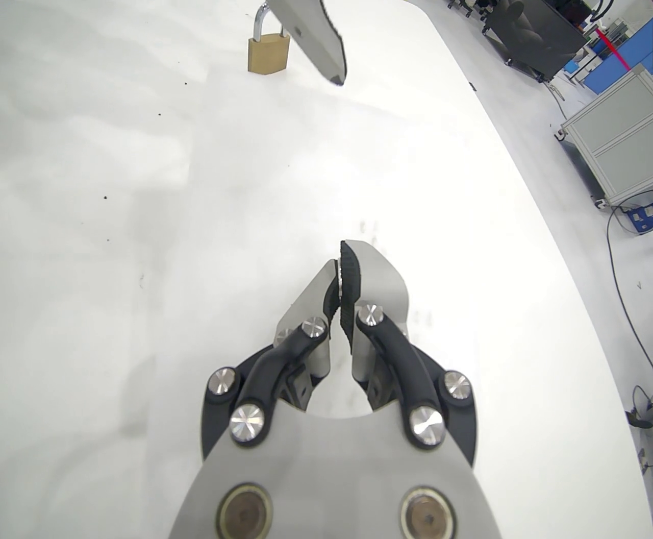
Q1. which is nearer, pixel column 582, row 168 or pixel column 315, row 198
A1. pixel column 315, row 198

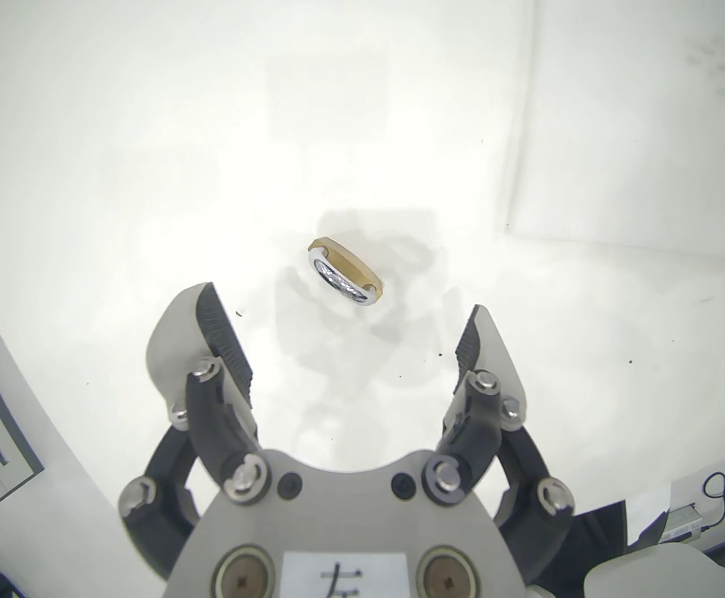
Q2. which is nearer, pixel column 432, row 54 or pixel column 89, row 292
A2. pixel column 432, row 54

